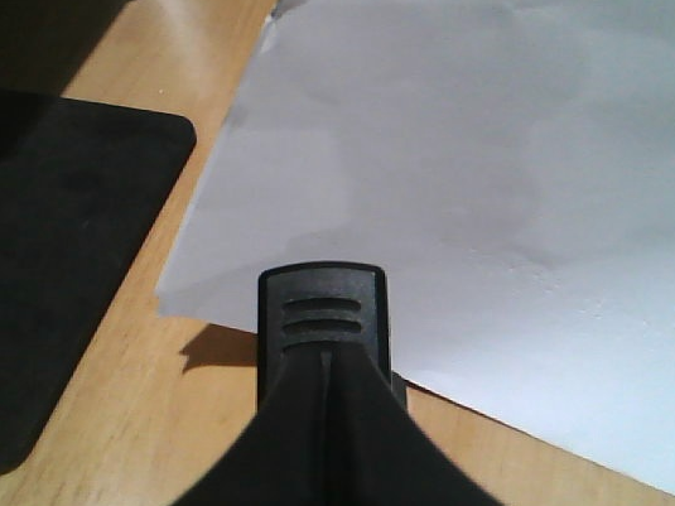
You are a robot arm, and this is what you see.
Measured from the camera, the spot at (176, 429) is 22.8cm away.
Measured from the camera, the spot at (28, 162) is 31.4cm away.
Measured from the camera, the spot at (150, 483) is 22.0cm away.
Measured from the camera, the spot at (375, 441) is 8.2cm away.
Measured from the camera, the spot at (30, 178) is 30.7cm away.
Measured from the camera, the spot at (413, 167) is 28.4cm away.
